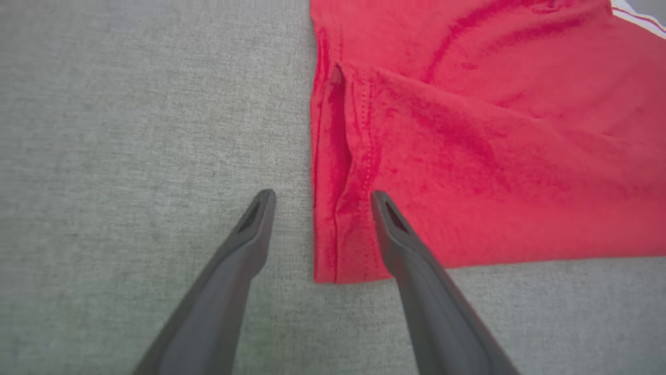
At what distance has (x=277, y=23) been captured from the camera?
0.483ft

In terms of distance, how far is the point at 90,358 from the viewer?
0.291 ft

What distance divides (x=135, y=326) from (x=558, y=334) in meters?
0.189

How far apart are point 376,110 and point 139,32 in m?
0.135

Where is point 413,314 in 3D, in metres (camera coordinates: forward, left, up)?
(0.068, -0.022, -0.036)

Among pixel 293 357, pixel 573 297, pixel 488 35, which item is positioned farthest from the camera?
pixel 488 35

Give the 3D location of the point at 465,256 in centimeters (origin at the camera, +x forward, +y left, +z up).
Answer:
(12.0, -6.4, -3.6)

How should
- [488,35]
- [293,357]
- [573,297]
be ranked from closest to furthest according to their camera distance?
[293,357] < [573,297] < [488,35]

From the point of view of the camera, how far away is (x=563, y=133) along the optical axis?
5.81 inches

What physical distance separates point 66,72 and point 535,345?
0.868 ft

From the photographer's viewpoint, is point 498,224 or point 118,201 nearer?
point 118,201

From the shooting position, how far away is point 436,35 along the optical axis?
6.21 inches

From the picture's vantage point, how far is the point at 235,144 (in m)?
0.120

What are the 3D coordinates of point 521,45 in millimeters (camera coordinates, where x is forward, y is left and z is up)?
(173, -134, 96)

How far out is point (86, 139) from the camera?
0.363ft

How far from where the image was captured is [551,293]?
4.84 inches

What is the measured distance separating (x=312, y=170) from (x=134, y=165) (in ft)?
0.259

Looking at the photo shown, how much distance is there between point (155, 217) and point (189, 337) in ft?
0.231

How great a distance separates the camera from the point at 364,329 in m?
0.106

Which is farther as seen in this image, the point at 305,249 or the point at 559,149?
the point at 559,149

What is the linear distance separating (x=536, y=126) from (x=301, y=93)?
13.3 cm

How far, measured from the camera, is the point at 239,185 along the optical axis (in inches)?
4.52

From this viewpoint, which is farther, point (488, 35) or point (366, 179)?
point (488, 35)
